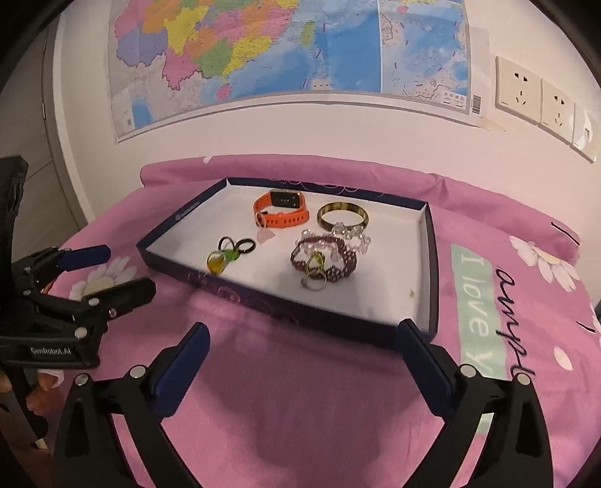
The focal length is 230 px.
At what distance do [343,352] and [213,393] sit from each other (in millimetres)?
95

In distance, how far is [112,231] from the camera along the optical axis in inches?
12.10

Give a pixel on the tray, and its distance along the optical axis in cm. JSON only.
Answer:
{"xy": [429, 263], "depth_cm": 18.6}

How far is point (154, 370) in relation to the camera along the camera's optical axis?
6.4 cm

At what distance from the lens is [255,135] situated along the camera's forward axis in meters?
0.37

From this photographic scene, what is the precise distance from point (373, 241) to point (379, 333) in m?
0.12

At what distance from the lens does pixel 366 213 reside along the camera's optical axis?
0.871 ft

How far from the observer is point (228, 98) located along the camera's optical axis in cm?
33.4

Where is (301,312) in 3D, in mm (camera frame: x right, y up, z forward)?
(-1, -36, 154)

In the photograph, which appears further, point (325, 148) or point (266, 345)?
point (325, 148)

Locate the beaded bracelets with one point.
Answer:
(326, 254)

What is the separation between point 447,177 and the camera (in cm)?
28.3

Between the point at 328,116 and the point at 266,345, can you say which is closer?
the point at 266,345

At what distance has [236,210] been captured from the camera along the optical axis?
306 mm

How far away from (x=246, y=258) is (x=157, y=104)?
50.0cm

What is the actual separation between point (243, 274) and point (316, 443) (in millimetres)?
159

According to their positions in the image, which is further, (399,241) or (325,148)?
(325,148)

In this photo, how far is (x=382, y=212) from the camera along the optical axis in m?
0.27

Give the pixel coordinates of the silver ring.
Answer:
(313, 282)

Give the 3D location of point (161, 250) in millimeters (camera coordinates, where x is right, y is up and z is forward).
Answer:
(-167, 11, 238)
